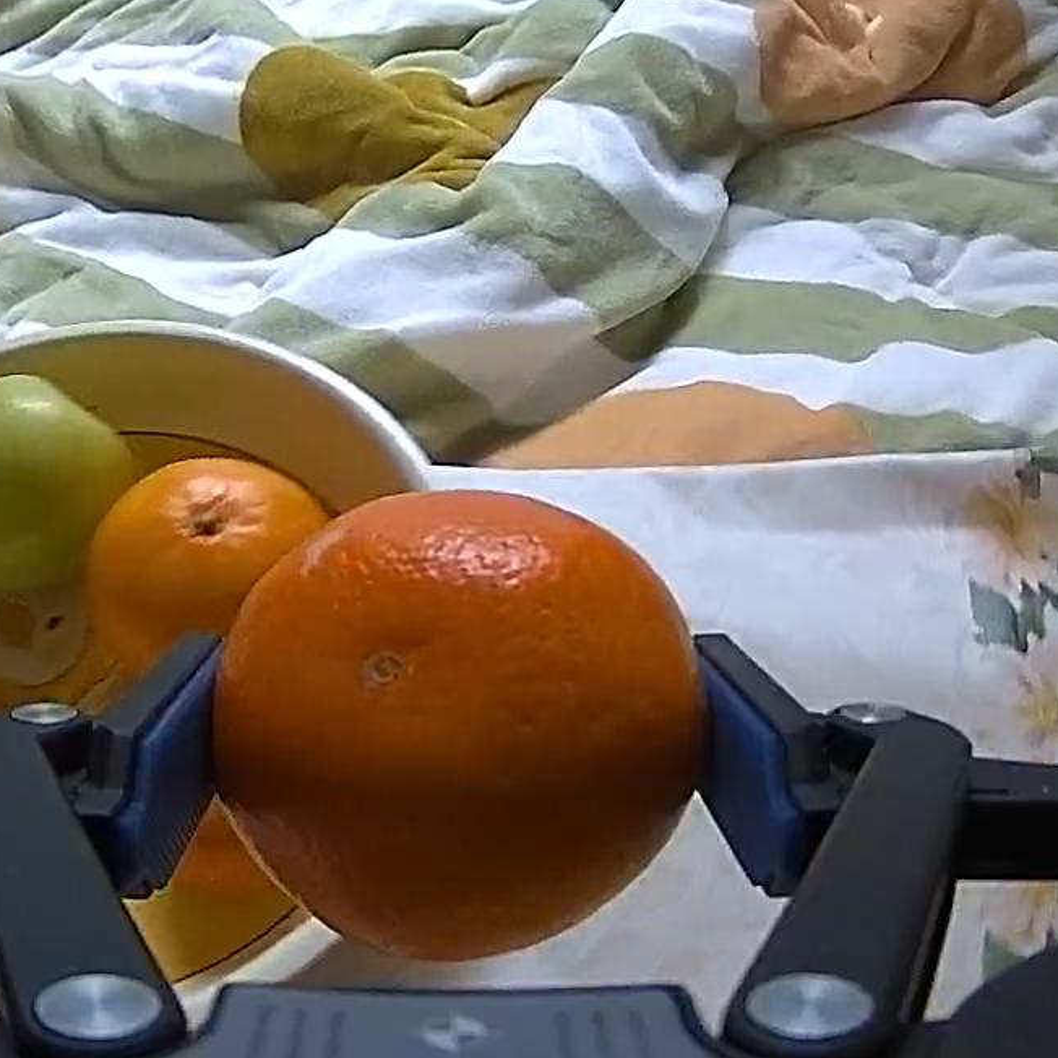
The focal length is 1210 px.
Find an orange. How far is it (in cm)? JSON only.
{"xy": [463, 693], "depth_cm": 10.7}
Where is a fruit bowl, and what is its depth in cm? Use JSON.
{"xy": [174, 387], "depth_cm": 31.7}
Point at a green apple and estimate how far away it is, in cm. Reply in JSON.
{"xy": [21, 474], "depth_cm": 26.7}
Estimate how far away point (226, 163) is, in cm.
67.8
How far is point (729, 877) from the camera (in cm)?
23.9
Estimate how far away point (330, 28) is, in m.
0.802
